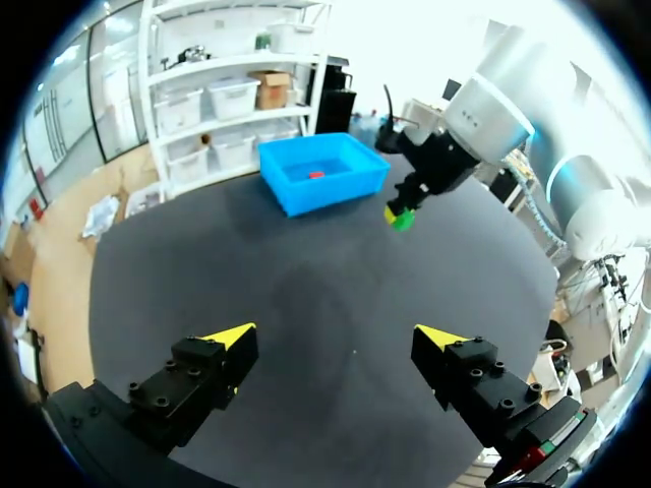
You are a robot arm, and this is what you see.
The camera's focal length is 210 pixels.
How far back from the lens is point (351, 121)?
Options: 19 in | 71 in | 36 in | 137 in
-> 71 in
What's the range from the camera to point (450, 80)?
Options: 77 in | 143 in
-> 77 in
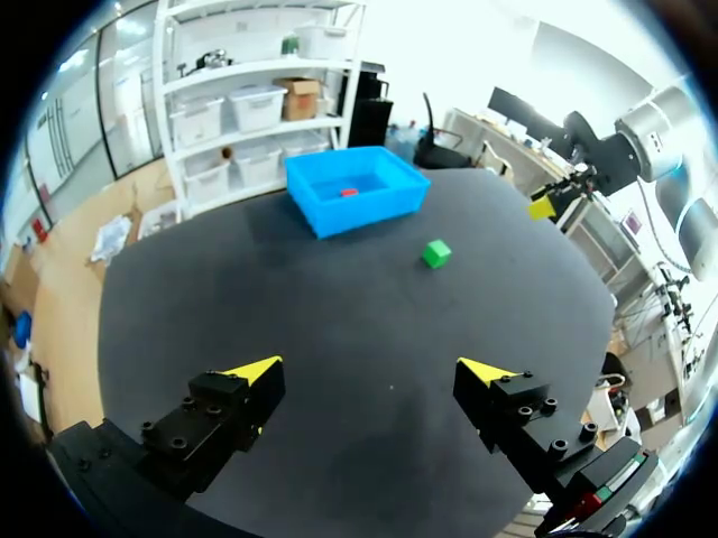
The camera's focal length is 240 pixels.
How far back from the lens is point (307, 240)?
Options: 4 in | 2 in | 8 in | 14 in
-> 14 in
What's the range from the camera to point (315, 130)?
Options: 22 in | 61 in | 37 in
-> 61 in
